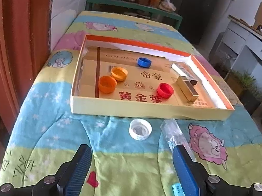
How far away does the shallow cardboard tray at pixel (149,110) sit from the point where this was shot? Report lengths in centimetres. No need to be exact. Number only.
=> 24
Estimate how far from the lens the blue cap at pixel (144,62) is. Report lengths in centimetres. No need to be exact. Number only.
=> 34
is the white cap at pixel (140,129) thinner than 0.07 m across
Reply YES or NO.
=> YES
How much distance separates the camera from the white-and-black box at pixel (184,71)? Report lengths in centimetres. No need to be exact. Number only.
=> 37
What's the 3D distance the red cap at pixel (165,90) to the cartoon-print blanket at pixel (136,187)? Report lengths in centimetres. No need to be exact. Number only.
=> 20
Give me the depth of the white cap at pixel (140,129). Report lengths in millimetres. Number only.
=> 226
